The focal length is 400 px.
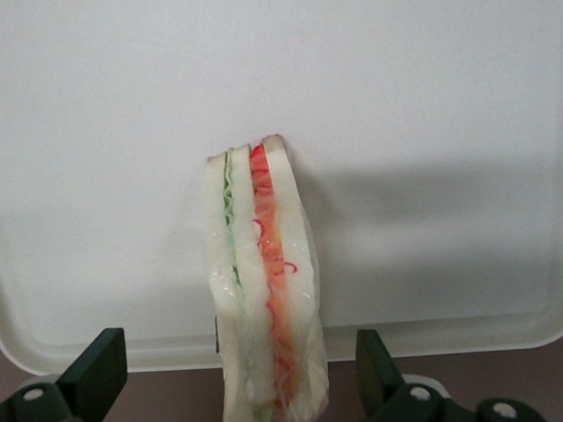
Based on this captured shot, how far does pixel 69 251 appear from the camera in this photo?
0.26 meters

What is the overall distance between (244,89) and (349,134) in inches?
2.57

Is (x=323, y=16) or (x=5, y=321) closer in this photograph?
(x=323, y=16)

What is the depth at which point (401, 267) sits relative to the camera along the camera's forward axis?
0.810 ft

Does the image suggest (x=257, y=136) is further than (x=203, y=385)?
No

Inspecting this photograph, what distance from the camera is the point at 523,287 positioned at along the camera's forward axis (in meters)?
0.25

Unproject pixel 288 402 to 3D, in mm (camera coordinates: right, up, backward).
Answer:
(3, -72, -149)

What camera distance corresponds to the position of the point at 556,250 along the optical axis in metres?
0.24

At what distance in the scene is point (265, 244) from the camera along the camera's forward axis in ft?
0.60

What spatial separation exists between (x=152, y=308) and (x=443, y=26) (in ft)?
0.80

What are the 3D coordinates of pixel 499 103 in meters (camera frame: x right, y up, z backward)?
(0.120, 0.059, -0.219)

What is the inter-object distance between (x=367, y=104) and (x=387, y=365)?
5.84 inches

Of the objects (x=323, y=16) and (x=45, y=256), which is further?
(x=45, y=256)

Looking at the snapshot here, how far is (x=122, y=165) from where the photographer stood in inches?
9.44

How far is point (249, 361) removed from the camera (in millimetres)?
157

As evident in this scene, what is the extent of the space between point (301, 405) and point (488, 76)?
192mm

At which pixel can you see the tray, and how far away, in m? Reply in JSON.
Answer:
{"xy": [97, 111], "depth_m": 0.232}

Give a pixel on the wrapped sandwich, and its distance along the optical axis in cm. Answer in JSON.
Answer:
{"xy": [261, 295], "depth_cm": 16.9}

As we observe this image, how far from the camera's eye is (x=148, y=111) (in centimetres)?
23.0
